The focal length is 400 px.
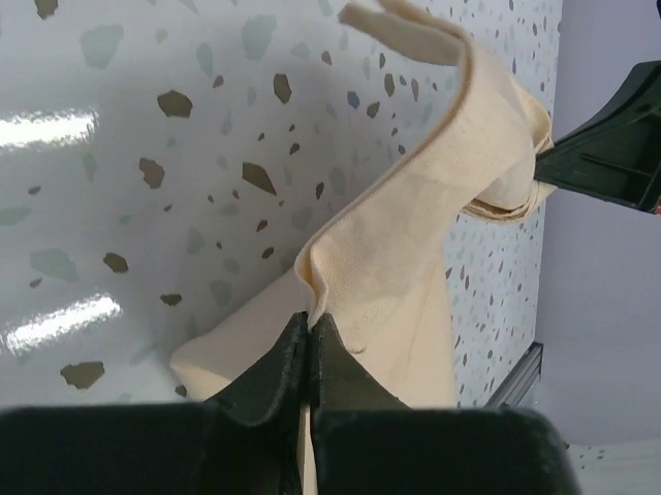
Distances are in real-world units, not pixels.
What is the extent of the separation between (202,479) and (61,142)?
19.8cm

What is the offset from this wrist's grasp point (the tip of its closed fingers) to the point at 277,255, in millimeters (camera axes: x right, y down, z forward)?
(-34, -21, 133)

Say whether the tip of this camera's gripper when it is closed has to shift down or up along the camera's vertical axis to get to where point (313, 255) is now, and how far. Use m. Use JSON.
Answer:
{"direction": "up", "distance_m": 0.023}

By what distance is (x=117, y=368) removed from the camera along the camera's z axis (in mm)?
214

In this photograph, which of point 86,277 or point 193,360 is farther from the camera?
point 193,360

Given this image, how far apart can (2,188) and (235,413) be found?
0.168 metres

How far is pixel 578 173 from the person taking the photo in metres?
0.279

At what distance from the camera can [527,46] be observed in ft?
1.790

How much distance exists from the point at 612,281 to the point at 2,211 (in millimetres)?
852

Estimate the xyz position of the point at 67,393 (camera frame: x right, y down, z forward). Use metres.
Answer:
(-0.134, 0.071, 0.198)

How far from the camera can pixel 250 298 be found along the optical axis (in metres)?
0.271

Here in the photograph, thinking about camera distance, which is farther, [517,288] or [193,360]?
[517,288]

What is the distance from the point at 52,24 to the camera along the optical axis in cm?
17.0

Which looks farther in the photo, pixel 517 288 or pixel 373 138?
pixel 517 288

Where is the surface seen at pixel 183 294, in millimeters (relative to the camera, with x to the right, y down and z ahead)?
(-90, 25, 235)

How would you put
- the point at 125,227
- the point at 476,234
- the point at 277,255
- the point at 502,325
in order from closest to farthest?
the point at 125,227 < the point at 277,255 < the point at 476,234 < the point at 502,325

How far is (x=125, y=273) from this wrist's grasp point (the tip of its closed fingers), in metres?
0.119

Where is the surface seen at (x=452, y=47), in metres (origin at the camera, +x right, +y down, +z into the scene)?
(0.051, -0.089, 0.175)

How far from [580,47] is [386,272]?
2.353 ft

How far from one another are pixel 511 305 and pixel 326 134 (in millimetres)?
524

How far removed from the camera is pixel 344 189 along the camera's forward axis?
0.320 meters

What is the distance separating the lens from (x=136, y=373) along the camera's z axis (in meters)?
0.222

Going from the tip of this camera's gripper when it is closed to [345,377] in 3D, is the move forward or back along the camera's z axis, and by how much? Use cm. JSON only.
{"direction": "back", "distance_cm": 6.1}

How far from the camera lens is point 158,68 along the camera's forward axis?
203mm

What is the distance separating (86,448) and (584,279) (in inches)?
34.41

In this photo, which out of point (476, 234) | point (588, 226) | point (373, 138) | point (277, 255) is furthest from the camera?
point (588, 226)

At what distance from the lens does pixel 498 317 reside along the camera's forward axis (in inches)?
25.14
